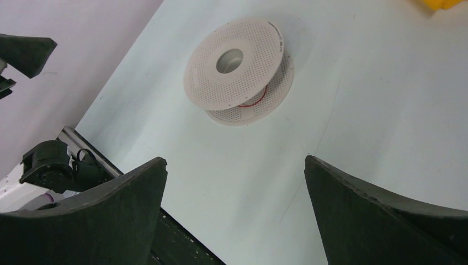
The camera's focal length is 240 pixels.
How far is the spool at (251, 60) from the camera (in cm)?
39.0
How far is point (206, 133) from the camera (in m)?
0.46
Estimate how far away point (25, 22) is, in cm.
60.5
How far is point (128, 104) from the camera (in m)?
0.63
